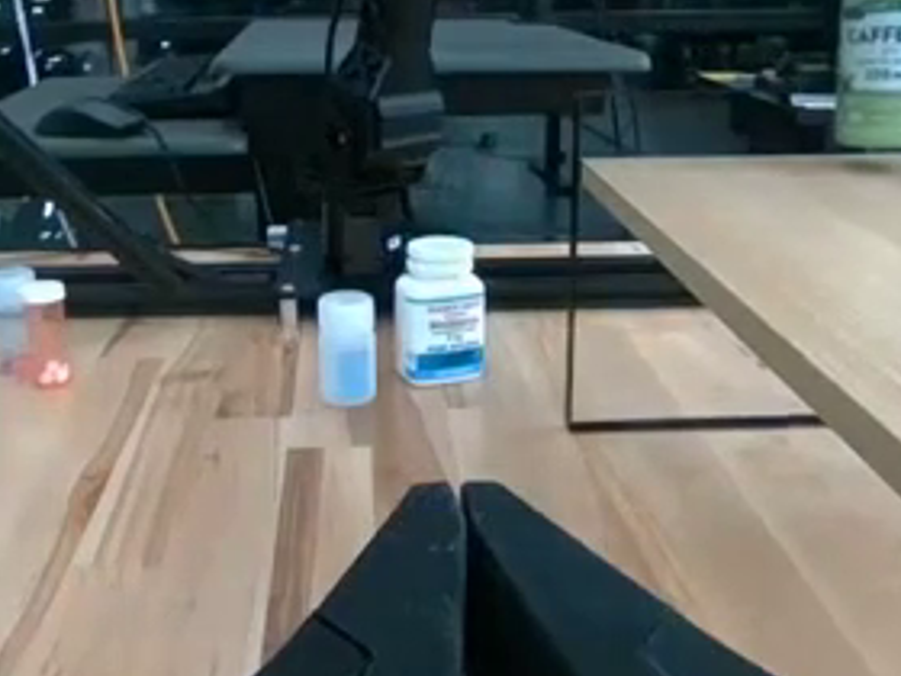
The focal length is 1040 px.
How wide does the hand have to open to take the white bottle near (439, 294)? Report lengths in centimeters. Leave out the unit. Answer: 5.1
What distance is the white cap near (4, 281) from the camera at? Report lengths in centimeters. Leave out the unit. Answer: 63.4
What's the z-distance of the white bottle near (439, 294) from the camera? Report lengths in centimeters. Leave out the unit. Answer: 60.4
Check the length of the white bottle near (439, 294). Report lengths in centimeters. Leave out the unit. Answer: 8.6
